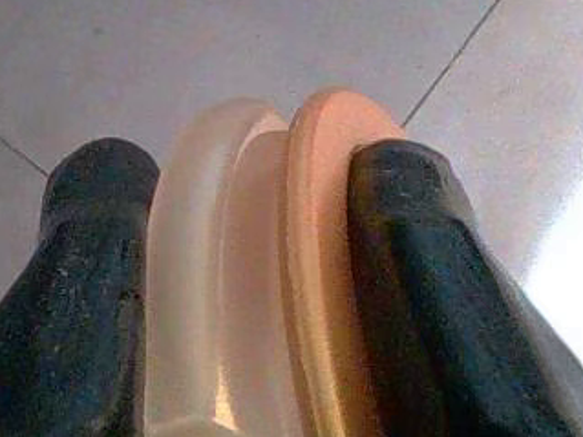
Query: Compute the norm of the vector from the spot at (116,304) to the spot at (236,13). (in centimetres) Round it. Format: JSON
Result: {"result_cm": 62}
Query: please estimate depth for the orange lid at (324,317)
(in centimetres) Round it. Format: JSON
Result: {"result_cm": 7}
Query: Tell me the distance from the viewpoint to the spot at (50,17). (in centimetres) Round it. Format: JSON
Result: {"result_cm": 67}
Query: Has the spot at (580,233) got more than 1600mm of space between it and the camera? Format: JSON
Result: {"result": false}
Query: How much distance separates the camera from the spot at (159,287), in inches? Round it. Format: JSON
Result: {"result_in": 3}
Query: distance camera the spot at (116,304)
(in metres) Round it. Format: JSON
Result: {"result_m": 0.07}
